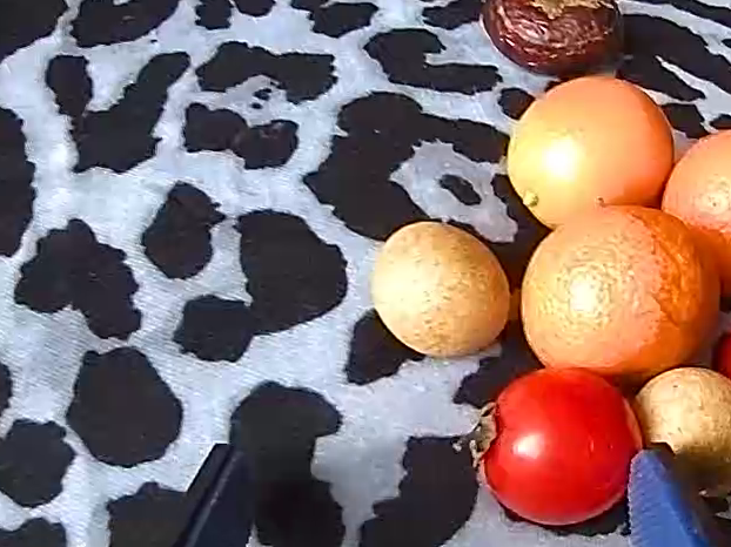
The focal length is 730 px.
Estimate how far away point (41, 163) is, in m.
0.173
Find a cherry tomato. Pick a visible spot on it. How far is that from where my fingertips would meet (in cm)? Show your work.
Where the fingertips would meet: at (434, 464), depth ≈ 13.1 cm
Cherry tomato: at (557, 440), depth ≈ 12.3 cm
Forward = object depth − fingertip depth = 12.3 − 13.1 = -0.8 cm
Right of the fingertips ≈ 2.1 cm
Down from the fingertips ≈ -0.6 cm
Total distance = √(forward² + right² + down²) = √((-0.8)² + 2.1² + (-0.6)²) = 2.3 cm
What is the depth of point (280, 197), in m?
0.174
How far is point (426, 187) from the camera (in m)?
0.181
